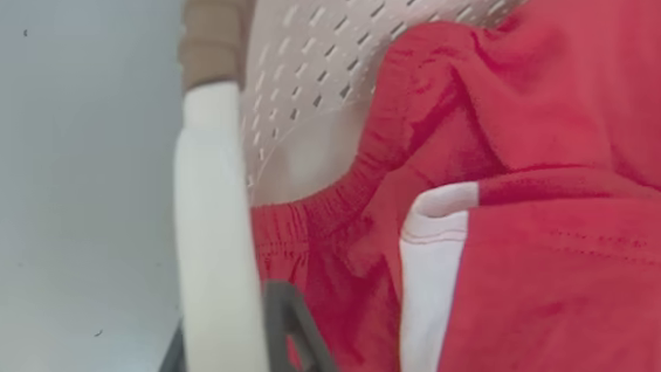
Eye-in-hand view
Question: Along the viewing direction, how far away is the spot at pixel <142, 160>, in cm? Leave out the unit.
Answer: 21.6

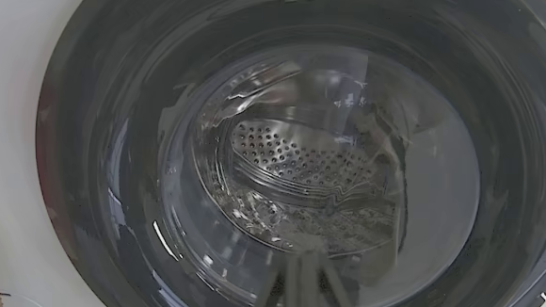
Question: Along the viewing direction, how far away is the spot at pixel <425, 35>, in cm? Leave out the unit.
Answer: 33.3

